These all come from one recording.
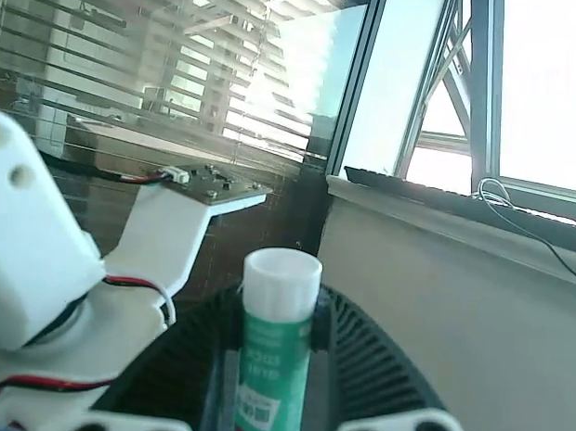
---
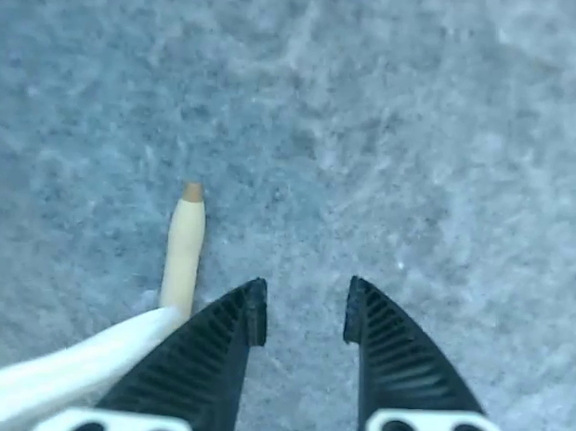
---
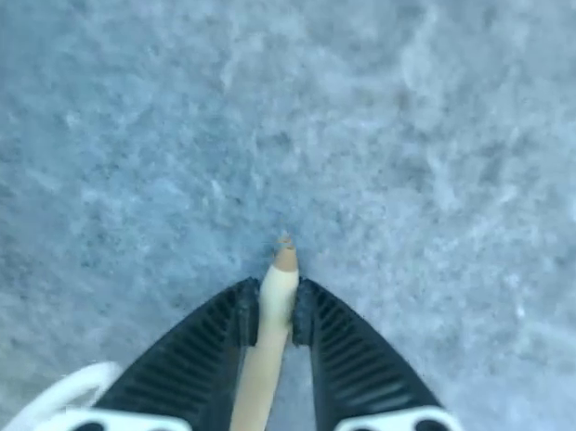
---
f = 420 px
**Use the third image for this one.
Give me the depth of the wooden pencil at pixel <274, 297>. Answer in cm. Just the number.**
11

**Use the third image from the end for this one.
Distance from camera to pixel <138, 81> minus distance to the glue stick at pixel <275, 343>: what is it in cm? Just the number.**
46

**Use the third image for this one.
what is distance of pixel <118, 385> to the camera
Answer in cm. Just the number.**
8

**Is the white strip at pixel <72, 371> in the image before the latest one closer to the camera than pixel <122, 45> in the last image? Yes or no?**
No

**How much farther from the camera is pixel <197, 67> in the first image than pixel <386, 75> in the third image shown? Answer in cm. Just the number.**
51

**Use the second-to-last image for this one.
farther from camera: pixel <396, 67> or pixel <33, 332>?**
pixel <33, 332>

